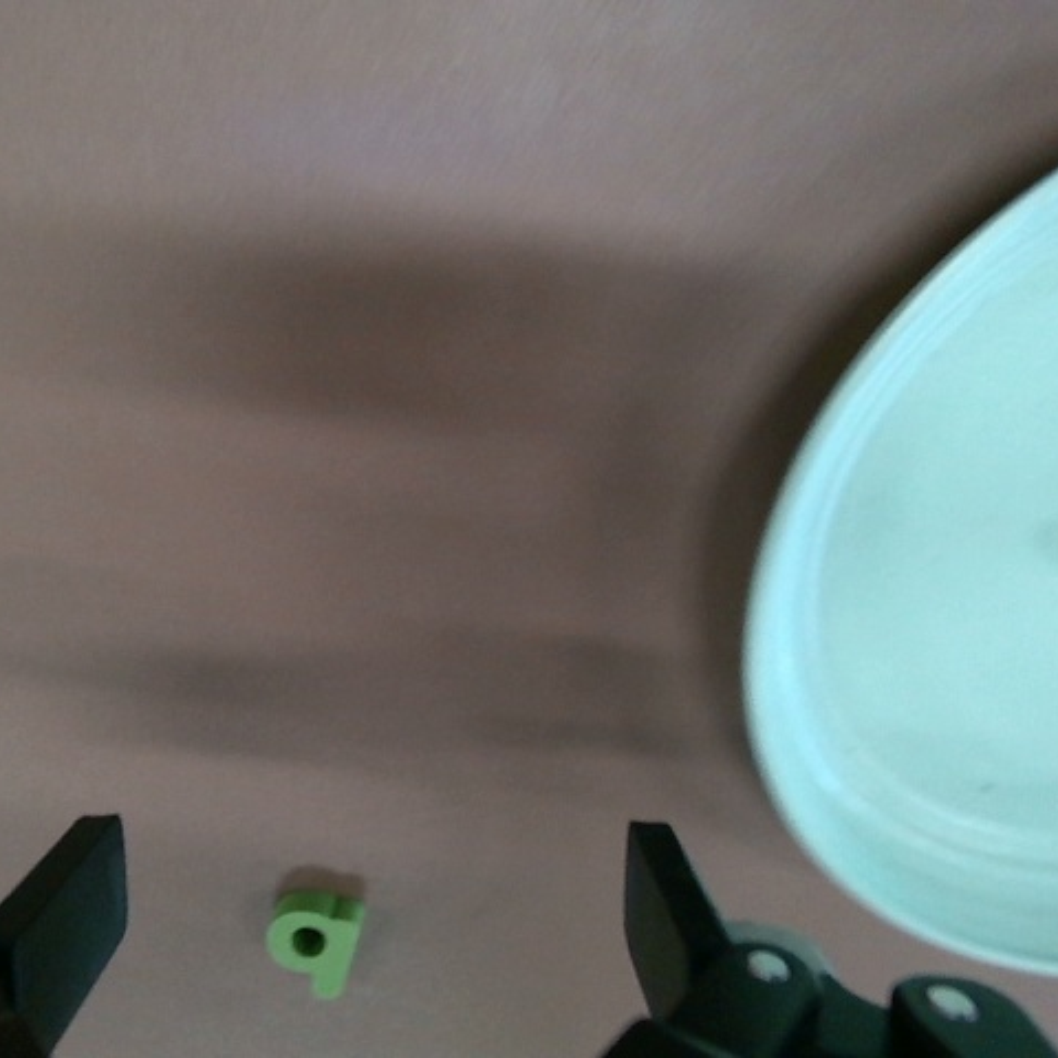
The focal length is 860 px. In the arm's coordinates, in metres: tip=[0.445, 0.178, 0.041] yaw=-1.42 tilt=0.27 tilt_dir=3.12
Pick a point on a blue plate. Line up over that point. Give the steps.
Blue plate: pixel (946, 660)
Spot straight below the gripper: (402, 704)
Gap right in the picture ~ 0.124 m
Gap up in the picture ~ 0.018 m
Picture right, in the arm's axes = (cos(yaw), sin(yaw)) = (cos(-1.42), sin(-1.42)) = (0.150, -0.989)
Picture up, in the arm's axes = (-sin(yaw), cos(yaw)) = (0.989, 0.150)
Move = gap right * picture right + gap up * picture up = 0.124 * (0.150, -0.989) + 0.018 * (0.989, 0.150) = (0.036, -0.120) m
New position = tip + move = (0.445, 0.178) + (0.036, -0.120) = (0.481, 0.058) m
Length of the move = sqrt(0.036**2 + (-0.120)**2) = 0.125 m
Lined up to begin with (within 0.02 m)? 0.125 >= 0.02, so no
